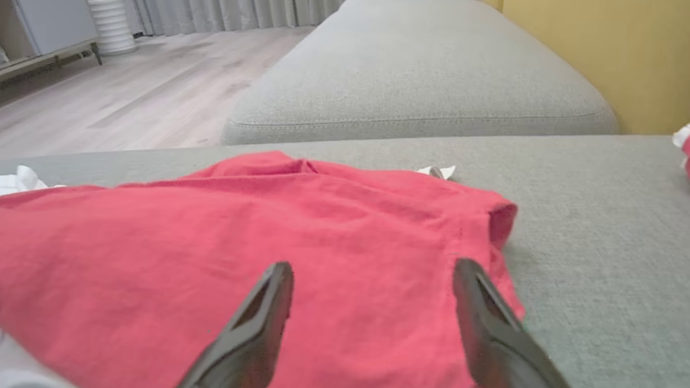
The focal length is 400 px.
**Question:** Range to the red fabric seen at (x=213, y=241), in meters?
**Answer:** The depth is 0.16 meters.

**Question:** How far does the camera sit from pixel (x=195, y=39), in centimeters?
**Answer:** Close to 332 centimeters.

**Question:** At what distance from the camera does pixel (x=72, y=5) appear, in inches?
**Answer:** It's 99 inches away.

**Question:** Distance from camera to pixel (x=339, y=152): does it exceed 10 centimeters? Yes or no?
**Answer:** Yes

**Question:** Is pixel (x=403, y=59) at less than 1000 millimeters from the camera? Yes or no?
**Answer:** Yes

